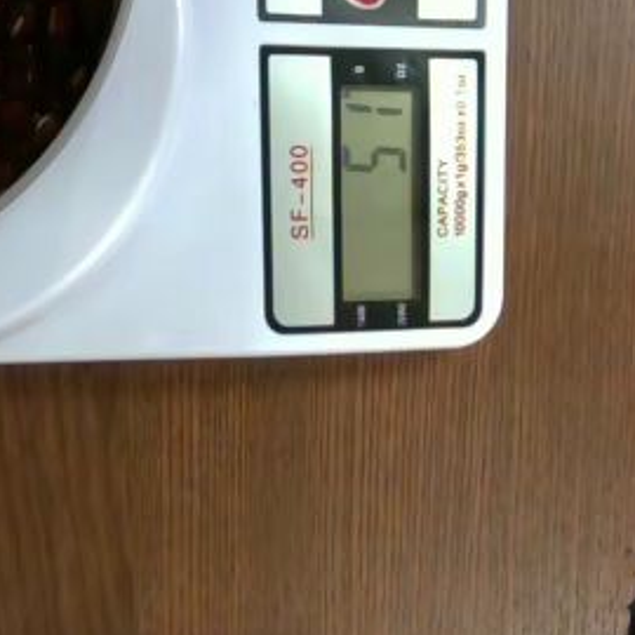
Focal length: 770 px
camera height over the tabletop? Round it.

21 centimeters

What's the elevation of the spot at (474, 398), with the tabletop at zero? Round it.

0 centimeters

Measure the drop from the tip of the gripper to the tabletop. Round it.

12 centimeters

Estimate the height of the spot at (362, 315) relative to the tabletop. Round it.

2 centimeters

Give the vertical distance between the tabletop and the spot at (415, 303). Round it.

2 centimeters

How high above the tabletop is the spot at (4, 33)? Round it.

5 centimeters

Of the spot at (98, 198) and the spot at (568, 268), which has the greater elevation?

the spot at (98, 198)

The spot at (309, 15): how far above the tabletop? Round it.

2 centimeters

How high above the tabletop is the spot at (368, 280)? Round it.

2 centimeters

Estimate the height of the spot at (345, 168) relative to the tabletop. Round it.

2 centimeters

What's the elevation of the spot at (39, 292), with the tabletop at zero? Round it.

4 centimeters

